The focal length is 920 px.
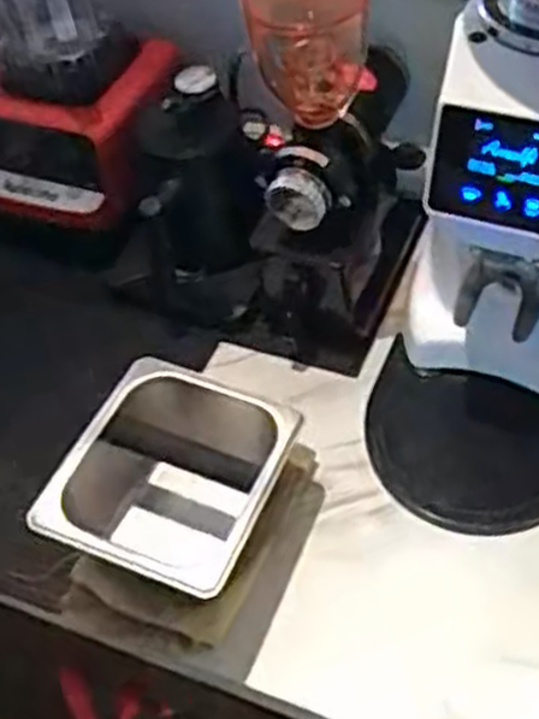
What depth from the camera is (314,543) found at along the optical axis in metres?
0.839

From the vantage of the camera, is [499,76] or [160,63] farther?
[160,63]

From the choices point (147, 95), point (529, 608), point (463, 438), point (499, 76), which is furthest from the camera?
point (147, 95)

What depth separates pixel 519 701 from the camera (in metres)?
0.740

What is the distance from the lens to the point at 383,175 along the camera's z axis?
3.163ft

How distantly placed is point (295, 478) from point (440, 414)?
0.154 m

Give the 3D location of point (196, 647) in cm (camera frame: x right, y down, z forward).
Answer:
(-5.5, 22.3, 76.6)

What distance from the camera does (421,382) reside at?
89.5cm

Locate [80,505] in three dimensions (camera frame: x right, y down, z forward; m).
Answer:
(-0.144, 0.110, 0.749)

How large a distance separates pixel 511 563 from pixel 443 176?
0.338 m

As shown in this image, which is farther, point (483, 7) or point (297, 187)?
point (297, 187)

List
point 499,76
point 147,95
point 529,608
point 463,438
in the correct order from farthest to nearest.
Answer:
point 147,95
point 463,438
point 529,608
point 499,76

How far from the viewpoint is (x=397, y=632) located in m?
0.806

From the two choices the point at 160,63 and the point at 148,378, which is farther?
the point at 160,63

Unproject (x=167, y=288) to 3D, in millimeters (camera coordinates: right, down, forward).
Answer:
(-106, -77, 984)

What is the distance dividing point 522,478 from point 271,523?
8.91 inches

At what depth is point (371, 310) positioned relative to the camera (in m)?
0.932

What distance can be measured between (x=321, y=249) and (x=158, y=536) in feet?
0.944

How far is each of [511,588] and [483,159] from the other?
1.189 ft

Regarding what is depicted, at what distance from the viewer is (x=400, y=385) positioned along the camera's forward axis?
89.6 cm

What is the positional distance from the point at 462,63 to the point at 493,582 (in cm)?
43.0

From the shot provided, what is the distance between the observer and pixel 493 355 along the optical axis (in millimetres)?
836

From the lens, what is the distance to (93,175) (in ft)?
3.039
